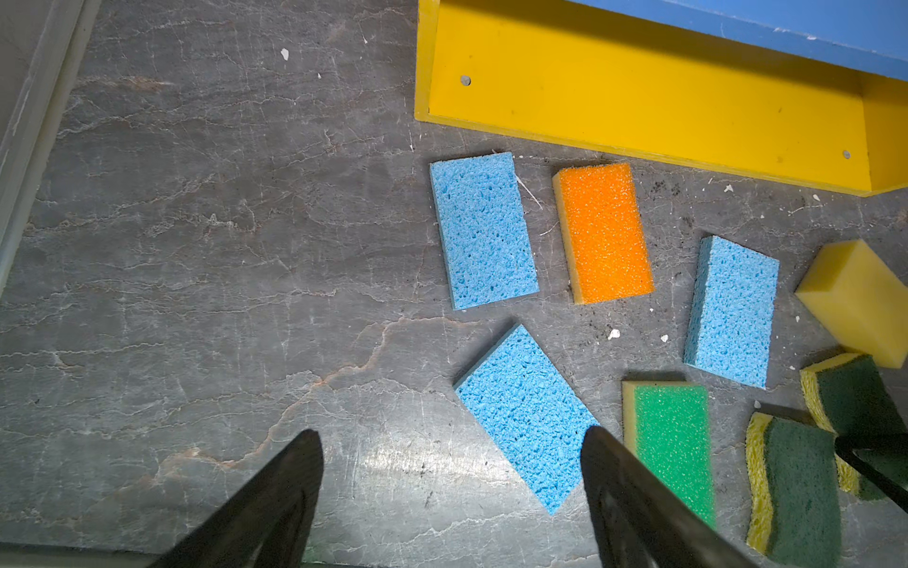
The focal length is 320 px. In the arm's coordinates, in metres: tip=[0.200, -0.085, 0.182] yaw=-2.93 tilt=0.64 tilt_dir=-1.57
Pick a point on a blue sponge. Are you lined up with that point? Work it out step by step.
Blue sponge: at (525, 418)
Where the gripper would land if it went straight down: (417, 372)
Error right in the image ≈ 0.086 m
Error up in the image ≈ -0.034 m
Image right, in the arm's axes = (cos(yaw), sin(yaw)) = (cos(-2.93), sin(-2.93)) = (-0.978, -0.210)
Image up, in the arm's axes = (-sin(yaw), cos(yaw)) = (0.210, -0.978)
Move = error right * image right + error up * image up = 0.086 * (-0.978, -0.210) + (-0.034) * (0.210, -0.978) = (-0.091, 0.015) m
Target = tip + move = (0.200, -0.085) + (-0.091, 0.015) = (0.109, -0.070) m
Length of the move = sqrt((-0.091)^2 + 0.015^2) = 0.092 m
Lined up (within 0.02 m)? 0.092 >= 0.02, so no
